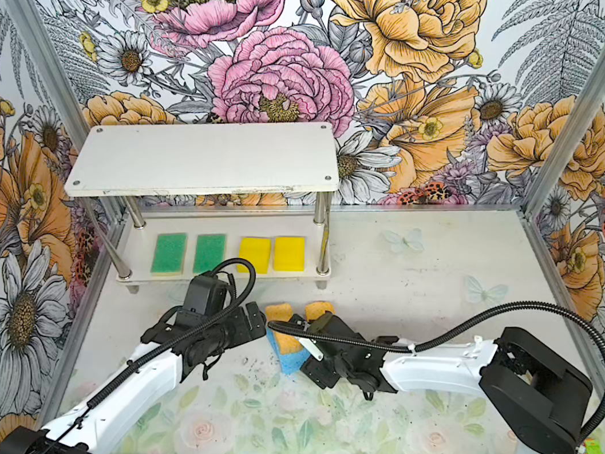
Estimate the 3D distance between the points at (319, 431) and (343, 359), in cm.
21.4
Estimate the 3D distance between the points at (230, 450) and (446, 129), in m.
0.885
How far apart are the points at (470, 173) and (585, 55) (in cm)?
36.4
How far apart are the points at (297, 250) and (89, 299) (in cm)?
54.9
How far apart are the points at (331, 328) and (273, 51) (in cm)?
61.8
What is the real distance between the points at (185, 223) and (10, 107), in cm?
44.5
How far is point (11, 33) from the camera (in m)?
0.842
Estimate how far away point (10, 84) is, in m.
0.853
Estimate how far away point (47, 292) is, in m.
0.956
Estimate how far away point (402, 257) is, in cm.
113.5
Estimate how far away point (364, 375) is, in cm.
66.9
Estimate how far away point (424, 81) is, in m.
1.001
